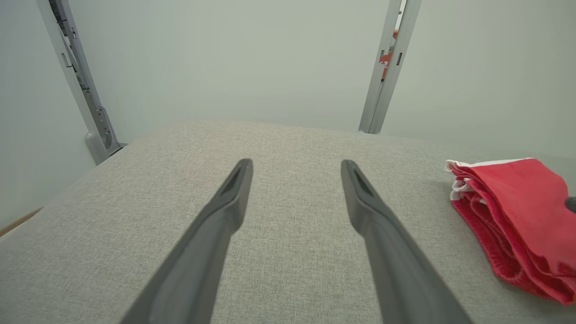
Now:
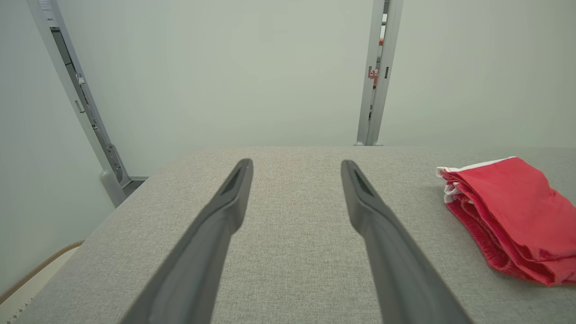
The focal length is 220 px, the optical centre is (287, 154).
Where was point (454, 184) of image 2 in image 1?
[465, 180]
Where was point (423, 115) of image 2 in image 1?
[431, 110]
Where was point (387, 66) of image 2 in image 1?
[400, 52]
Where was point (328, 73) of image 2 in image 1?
[337, 53]
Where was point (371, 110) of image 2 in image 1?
[377, 100]
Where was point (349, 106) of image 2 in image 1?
[355, 92]
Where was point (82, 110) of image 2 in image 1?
[69, 65]
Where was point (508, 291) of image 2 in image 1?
[514, 304]
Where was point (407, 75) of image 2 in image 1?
[421, 64]
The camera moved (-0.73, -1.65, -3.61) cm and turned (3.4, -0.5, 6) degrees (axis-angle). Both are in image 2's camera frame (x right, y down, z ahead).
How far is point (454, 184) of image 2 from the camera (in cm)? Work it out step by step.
In image 1: (465, 180)
Lens distortion: small
Without the rotation = (465, 180) rotated by (-3.4, 0.5, -6) degrees = (472, 174)
Disparity in x = 472 - 454 = 18 px
Pixels from centre = 472 - 287 = 185 px
Depth = (focal length * move right - pixels from centre * move ahead) / disparity = (220 * (-0.73) - 185 * (-3.61)) / 18 = (-160.6 - (-667.85)) / 18 = 507.25 / 18 = 28.2 cm
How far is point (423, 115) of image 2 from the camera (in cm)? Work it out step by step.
In image 1: (431, 110)
Lens distortion: small
Without the rotation = (431, 110) rotated by (-3.4, 0.5, -6) degrees = (427, 108)
Disparity in y = 108 - 115 = -7 px, too small to triangulate
Depth by eye ≈ 74.1 cm
